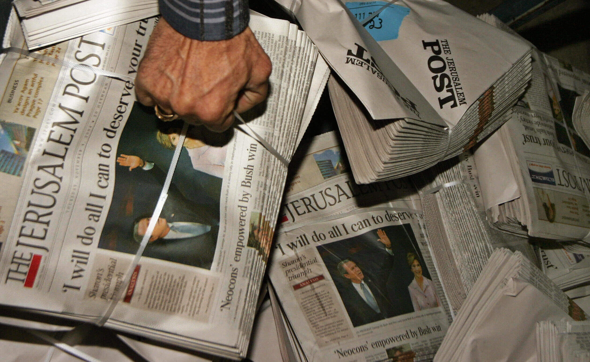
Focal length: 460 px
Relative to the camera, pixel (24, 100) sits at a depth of 476 millimeters.
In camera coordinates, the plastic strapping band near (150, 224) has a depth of 501 millimeters.
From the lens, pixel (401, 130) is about 514 millimeters away.
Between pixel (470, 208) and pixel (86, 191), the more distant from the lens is pixel (470, 208).
